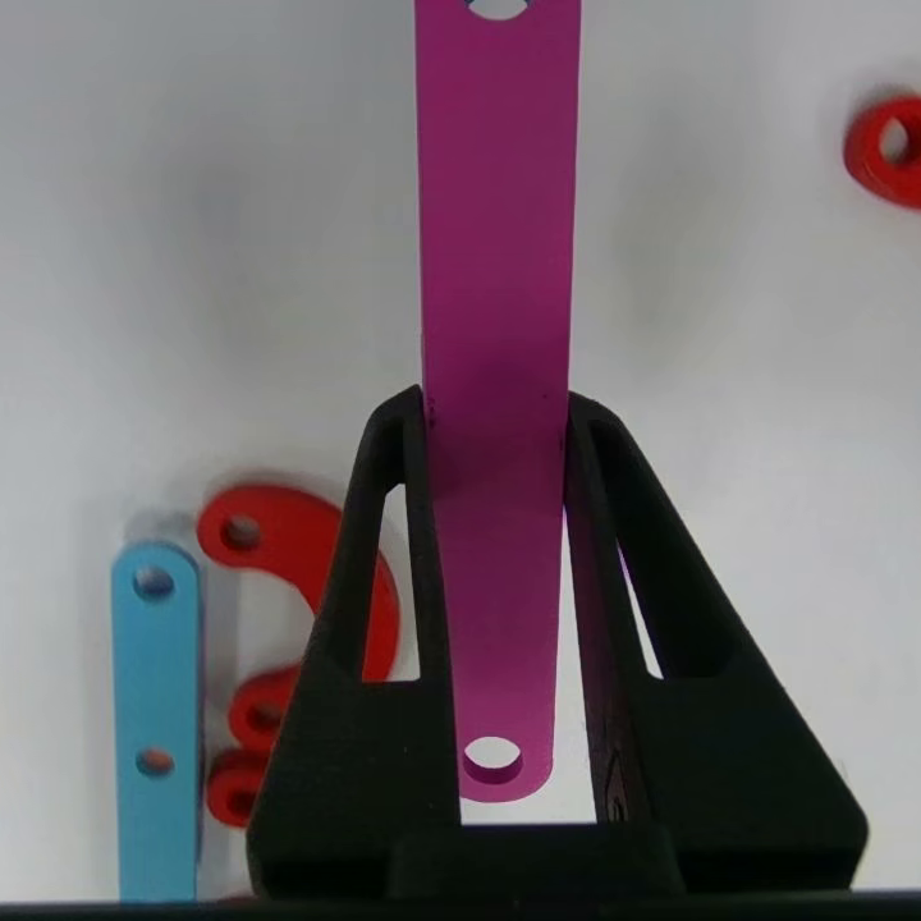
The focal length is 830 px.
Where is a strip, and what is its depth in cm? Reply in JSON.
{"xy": [496, 230], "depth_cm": 11.3}
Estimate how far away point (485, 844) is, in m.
0.06
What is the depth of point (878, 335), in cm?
18.6
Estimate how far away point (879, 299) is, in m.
0.18
